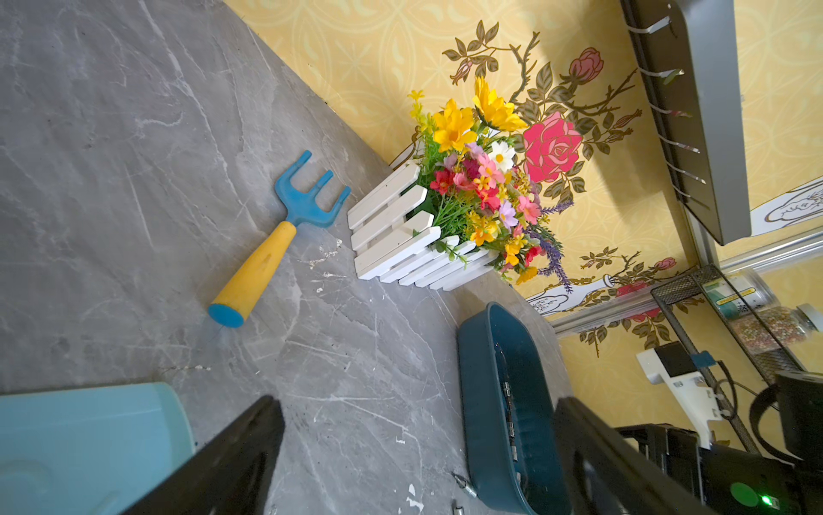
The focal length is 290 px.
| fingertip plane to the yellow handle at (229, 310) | 100 mm |
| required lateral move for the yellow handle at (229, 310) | left |
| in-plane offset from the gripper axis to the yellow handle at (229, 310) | 129 mm to the left; 38 mm down |
